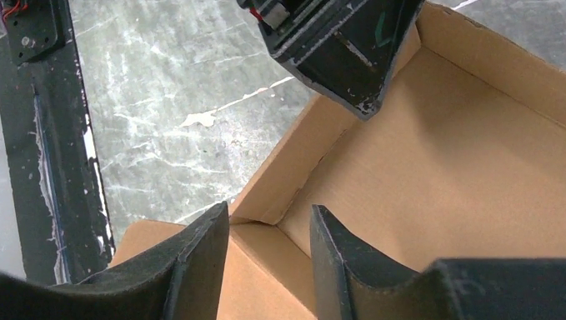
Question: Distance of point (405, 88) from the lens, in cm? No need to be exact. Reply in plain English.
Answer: Judging by eye, point (405, 88) is 27 cm from the camera.

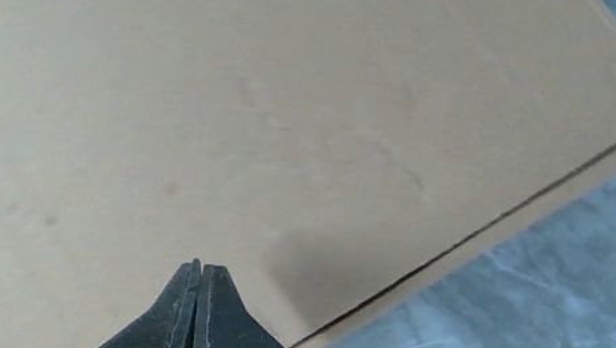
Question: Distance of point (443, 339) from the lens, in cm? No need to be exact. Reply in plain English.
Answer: Judging by eye, point (443, 339) is 23 cm from the camera.

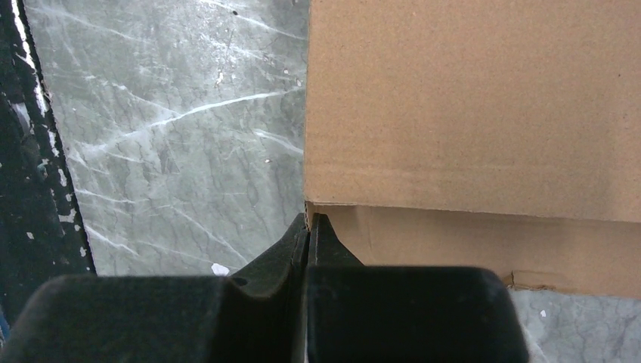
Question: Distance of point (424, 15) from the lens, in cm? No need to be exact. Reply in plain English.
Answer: Judging by eye, point (424, 15) is 10 cm from the camera.

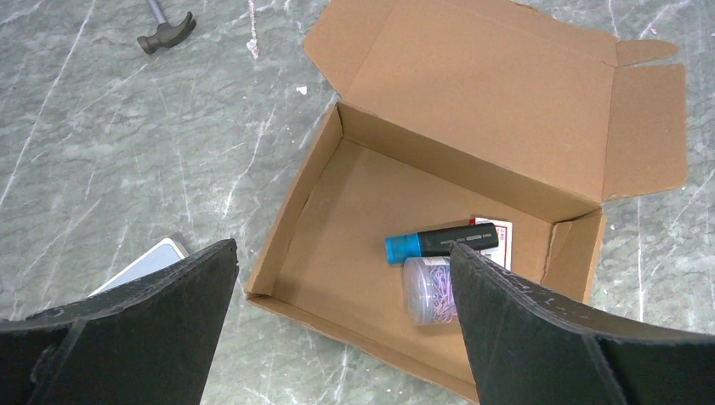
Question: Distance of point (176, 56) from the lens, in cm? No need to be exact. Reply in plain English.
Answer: Judging by eye, point (176, 56) is 41 cm from the camera.

